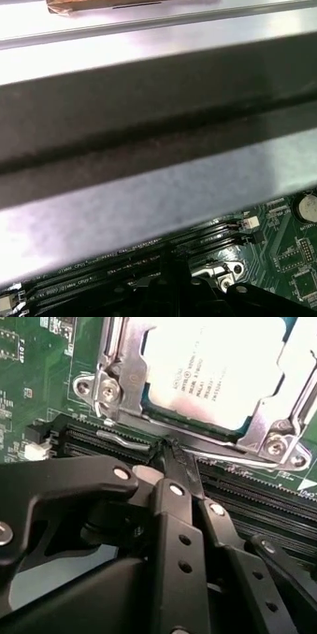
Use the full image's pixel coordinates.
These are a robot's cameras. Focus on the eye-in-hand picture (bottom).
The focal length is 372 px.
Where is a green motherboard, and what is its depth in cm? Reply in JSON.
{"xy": [8, 369], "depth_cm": 16.3}
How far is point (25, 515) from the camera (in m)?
0.08
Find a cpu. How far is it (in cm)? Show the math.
Location: (218, 354)
Edges: (148, 338), (278, 380)
Span in the image = √((278 − 148)² + (380 − 338)²) = 137 px
True span ≈ 4.9 cm
Distance from the camera = focal length × true span ÷ span in the image = 372 × 4.9 ÷ 137 = 13.3 cm
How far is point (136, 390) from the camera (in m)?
0.15
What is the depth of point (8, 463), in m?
0.09
